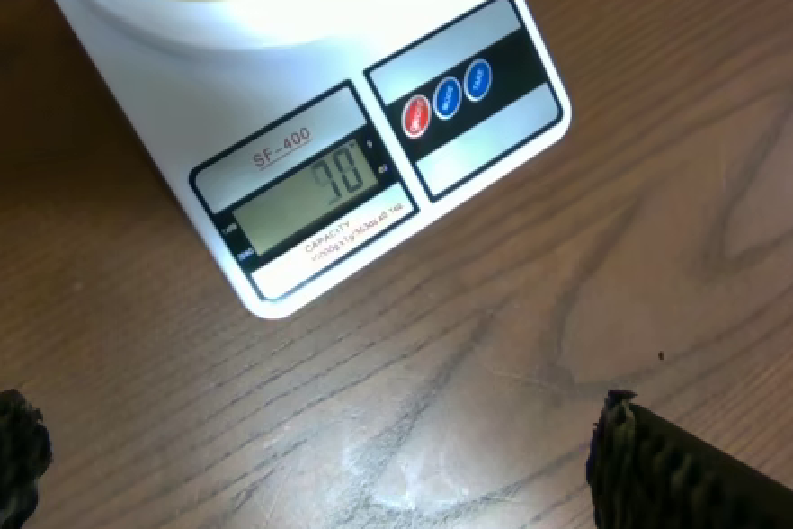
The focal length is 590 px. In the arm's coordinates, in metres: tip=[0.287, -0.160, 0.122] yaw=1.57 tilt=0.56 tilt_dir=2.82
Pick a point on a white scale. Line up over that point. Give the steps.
White scale: at (326, 135)
Where the gripper would land: (255, 340)
Offset right in the image ≈ 0.022 m
Offset up in the image ≈ 0.075 m
Image right, in the arm's axes = (cos(yaw), sin(yaw)) = (cos(1.57), sin(1.57)) = (0.001, 1.000)
Image up, in the arm's axes = (-sin(yaw), cos(yaw)) = (-1.000, 0.001)
Move = offset right × image right + offset up × image up = 0.022 × (0.001, 1.000) + 0.075 × (-1.000, 0.001) = (-0.075, 0.022) m
New position = tip + move = (0.287, -0.160) + (-0.075, 0.022) = (0.212, -0.138) m
Length of the move = √((-0.075)² + 0.022²) = 0.078 m
Lined up already (within 0.02 m)? 0.078 ≥ 0.02, so no
